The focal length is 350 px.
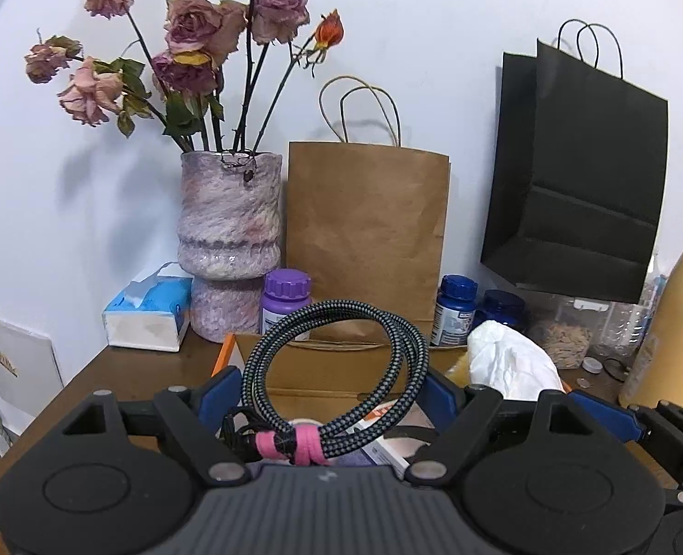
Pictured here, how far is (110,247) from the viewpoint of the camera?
505 millimetres

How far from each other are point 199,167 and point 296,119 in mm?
167

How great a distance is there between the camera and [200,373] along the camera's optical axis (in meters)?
0.359

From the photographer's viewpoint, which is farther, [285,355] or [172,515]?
[285,355]

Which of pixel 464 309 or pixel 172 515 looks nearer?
pixel 172 515

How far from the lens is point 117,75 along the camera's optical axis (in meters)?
0.251

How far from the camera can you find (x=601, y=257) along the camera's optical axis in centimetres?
37.3

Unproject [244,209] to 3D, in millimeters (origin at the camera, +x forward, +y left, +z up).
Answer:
(364, 106, 76)

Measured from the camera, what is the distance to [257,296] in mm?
426

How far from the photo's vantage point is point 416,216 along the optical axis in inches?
16.09

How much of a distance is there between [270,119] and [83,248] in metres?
0.415

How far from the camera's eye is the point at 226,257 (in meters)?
0.374

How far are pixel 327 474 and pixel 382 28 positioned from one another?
516 millimetres

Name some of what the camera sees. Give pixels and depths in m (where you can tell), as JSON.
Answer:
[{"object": "purple-capped bottle", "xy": [285, 301], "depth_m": 0.391}, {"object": "tissue box", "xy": [149, 311], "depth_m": 0.364}, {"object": "black paper bag", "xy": [580, 182], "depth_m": 0.351}, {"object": "pink strap", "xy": [301, 444], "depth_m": 0.110}, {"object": "coiled braided cable", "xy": [331, 375]}, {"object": "brown paper bag", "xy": [368, 237], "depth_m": 0.416}]

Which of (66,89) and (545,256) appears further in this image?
(545,256)

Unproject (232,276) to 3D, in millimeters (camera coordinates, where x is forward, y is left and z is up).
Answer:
(380, 124, 2)

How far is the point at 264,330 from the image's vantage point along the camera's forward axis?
400 millimetres

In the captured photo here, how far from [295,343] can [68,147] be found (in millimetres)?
551
